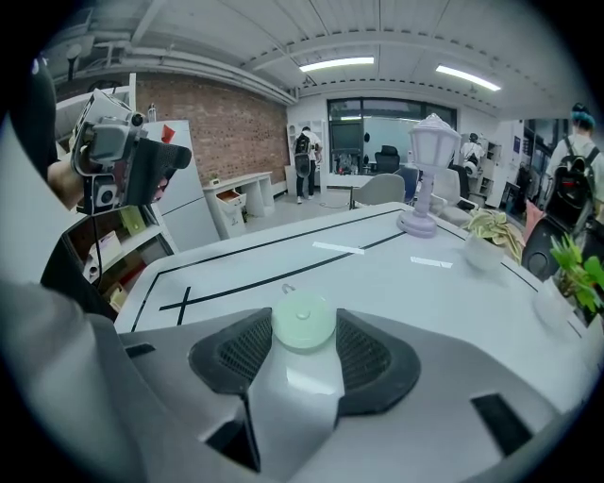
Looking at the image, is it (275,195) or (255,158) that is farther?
(275,195)

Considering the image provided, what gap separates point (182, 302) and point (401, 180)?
4.348 feet

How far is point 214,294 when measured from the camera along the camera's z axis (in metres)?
0.14

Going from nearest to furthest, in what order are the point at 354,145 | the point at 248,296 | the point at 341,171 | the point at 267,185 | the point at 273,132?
the point at 248,296 → the point at 267,185 → the point at 273,132 → the point at 354,145 → the point at 341,171

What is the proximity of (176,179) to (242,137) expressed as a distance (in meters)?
1.89

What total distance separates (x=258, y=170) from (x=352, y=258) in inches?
131.66

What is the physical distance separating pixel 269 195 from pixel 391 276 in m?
2.73

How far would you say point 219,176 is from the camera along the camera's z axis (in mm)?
2084

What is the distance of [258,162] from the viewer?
2.85 m

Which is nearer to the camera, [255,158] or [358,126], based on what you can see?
[255,158]

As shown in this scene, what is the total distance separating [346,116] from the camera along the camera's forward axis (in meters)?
3.09

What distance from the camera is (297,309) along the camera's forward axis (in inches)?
4.07

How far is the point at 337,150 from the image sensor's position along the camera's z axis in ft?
12.07

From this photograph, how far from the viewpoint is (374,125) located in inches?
117.37

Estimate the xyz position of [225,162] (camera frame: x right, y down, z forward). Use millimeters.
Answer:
(-1379, -1356, 2118)

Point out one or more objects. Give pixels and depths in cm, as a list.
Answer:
- tape measure (302,324): 9.6 cm

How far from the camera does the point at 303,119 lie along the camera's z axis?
3.30 m

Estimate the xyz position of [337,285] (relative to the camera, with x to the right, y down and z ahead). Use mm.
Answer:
(35, 48, 144)
